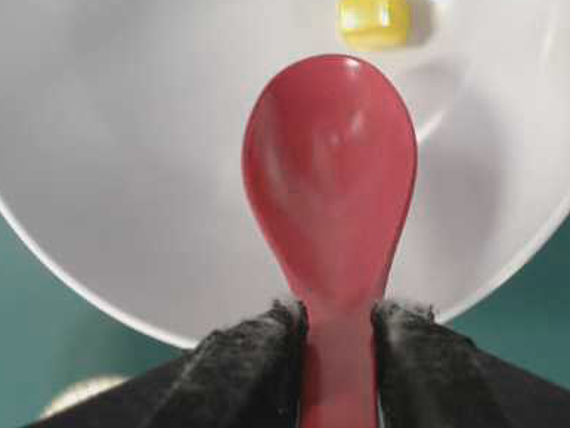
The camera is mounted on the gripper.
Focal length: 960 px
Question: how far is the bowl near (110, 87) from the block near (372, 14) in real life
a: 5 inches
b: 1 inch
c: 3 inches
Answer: c

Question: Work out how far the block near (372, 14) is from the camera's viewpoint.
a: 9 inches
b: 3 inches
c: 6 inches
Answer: a

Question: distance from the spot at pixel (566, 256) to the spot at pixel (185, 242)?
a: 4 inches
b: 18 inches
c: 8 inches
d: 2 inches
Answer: a

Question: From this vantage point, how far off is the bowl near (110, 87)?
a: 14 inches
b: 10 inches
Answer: b

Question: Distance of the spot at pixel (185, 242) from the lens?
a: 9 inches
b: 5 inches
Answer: a

